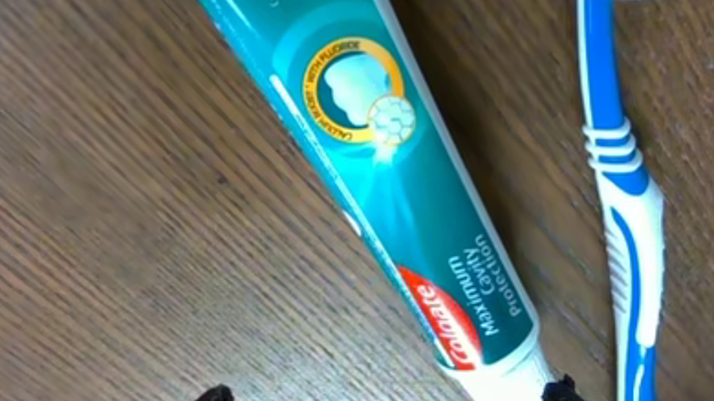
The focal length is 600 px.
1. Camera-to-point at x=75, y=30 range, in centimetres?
Around 10.1 centimetres.
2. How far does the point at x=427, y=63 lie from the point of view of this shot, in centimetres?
Approximately 10.6 centimetres.
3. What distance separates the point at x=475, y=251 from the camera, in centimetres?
It's roughly 10.0 centimetres from the lens.
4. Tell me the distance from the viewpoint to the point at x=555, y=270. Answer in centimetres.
Roughly 12.5 centimetres.
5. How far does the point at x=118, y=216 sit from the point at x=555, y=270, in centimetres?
About 8.9 centimetres apart.
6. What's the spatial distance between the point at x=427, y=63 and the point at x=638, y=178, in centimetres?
Just about 4.4 centimetres.
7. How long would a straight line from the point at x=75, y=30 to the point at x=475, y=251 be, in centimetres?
About 7.6 centimetres apart.
